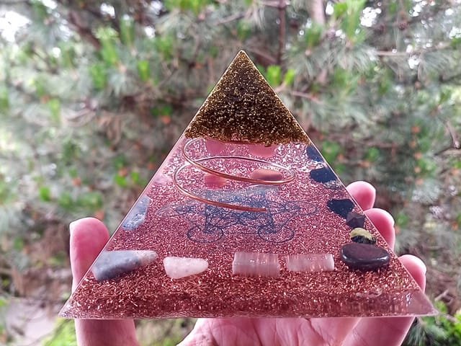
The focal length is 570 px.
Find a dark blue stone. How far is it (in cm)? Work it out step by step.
Position in the image: (364, 256)
Edge pixels: (341, 254), (390, 259)
Apparent size = √((390 - 341)² + (259 - 254)²) = 49 px
Physical size ≈ 1.9 cm
Depth = focal length · physical size / apparent size = 570 · 1.9 / 49 = 22.1 cm
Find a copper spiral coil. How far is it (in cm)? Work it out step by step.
Position in the image: (226, 176)
Edge pixels: (176, 170), (294, 179)
Apparent size = √((294 - 176)² + (179 - 170)²) = 118 px
Physical size ≈ 5.3 cm
Depth = focal length · physical size / apparent size = 570 · 5.3 / 118 = 25.6 cm
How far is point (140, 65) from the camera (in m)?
0.375
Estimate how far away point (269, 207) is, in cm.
24.2
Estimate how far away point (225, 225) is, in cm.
23.7
